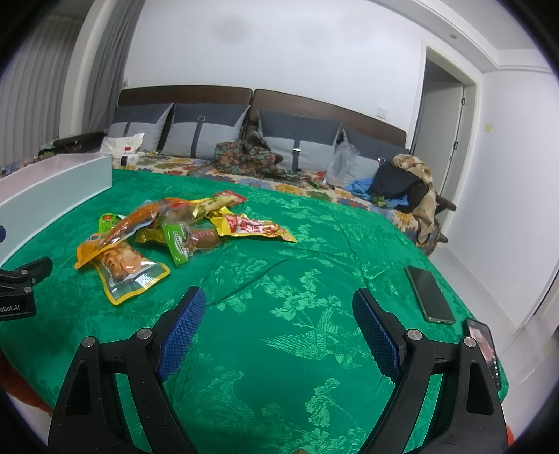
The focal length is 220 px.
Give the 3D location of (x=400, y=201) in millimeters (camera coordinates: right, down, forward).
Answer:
(778, -188, 1189)

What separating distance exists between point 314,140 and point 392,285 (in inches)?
48.80

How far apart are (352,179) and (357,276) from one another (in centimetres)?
115.9

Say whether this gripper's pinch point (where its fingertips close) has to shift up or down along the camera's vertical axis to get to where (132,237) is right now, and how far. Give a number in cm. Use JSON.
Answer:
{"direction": "up", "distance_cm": 2.7}

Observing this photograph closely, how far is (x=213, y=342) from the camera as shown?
0.19 m

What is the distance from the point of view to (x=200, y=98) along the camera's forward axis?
1354mm

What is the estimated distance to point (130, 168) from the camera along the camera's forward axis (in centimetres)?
94.5

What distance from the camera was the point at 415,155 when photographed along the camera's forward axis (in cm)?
227.6

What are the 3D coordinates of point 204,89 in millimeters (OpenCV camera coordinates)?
(-555, -1098, 1339)

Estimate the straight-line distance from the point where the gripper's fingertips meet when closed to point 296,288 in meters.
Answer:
0.18

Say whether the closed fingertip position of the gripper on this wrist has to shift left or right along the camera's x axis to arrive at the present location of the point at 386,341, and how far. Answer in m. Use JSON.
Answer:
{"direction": "right", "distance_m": 0.042}

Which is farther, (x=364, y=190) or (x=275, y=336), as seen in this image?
(x=364, y=190)

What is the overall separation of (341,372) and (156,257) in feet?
0.95

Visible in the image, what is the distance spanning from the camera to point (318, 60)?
4.174ft

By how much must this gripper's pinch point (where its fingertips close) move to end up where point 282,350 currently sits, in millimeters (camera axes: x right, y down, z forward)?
(5, 88, 72)

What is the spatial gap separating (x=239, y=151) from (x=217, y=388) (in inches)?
52.82

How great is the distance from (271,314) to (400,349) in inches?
7.84

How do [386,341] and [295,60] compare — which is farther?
[295,60]

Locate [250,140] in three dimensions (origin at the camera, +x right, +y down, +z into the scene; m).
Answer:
(-0.177, -0.619, 1.370)

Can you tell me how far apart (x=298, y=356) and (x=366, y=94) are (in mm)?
1839

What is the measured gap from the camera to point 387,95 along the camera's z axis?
1.35 meters

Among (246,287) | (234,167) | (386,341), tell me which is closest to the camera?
(386,341)

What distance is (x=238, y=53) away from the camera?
49.56 inches

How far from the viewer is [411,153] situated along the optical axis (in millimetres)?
1532

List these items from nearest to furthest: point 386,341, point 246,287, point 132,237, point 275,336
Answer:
point 386,341, point 275,336, point 246,287, point 132,237

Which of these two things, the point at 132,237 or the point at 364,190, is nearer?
the point at 132,237

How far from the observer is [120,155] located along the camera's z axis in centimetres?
111.4
